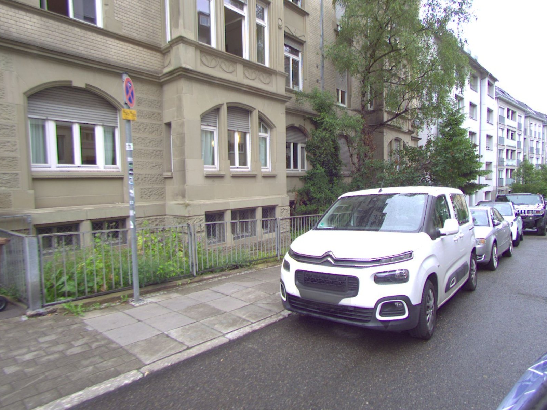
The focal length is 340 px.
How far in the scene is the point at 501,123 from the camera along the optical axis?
4630 cm

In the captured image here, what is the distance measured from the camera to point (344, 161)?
55.2 feet

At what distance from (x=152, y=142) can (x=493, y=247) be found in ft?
28.3

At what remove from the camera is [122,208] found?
8482mm

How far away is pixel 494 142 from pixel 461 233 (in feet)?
137

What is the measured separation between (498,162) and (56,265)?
5316 cm

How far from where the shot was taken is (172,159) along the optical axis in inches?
368

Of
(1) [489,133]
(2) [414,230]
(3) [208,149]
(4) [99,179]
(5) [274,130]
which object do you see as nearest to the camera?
(2) [414,230]

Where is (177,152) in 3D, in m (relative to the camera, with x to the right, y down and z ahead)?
(-2.55, -1.33, 8.99)

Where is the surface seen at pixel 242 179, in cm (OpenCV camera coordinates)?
(-96, -74, 1031)

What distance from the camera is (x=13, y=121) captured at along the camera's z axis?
6729 mm

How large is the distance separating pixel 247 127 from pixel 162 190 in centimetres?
330

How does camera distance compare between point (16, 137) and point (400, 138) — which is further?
point (400, 138)

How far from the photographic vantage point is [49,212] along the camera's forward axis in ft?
23.8

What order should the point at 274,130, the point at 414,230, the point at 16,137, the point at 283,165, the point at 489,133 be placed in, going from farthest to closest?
the point at 489,133, the point at 283,165, the point at 274,130, the point at 16,137, the point at 414,230

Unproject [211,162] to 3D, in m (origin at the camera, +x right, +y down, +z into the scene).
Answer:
(-1.82, -1.19, 9.92)

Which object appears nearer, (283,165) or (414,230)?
(414,230)

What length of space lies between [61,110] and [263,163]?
20.0 ft

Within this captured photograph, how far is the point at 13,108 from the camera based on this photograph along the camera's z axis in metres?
6.72

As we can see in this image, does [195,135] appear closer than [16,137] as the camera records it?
No

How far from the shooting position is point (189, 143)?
8.84m

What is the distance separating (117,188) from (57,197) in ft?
4.53

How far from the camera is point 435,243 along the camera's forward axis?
4.10 metres
